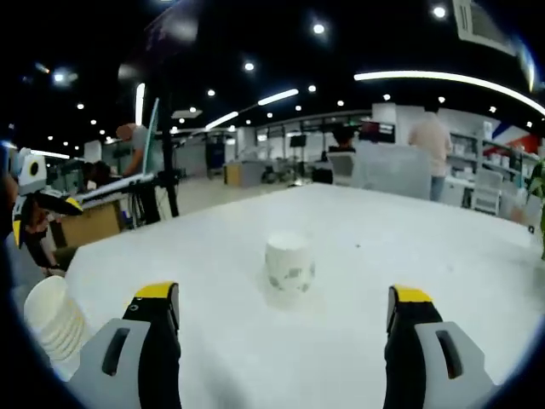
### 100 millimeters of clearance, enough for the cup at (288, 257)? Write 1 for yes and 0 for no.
1

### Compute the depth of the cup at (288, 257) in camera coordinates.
177 millimeters

